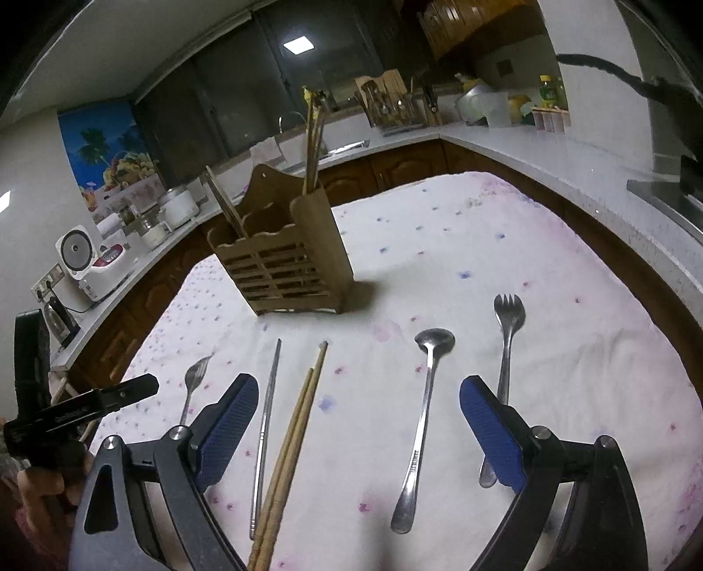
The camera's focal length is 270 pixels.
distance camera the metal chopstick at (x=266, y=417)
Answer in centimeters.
Its depth is about 22.4 cm.
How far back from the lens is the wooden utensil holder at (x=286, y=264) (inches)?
Depth: 11.4 in.
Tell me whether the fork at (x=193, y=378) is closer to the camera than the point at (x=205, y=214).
Yes.
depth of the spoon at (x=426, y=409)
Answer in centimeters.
Its depth is about 18.6 cm.
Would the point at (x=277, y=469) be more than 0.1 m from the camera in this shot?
Yes.
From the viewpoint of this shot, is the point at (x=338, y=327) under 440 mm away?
Yes.
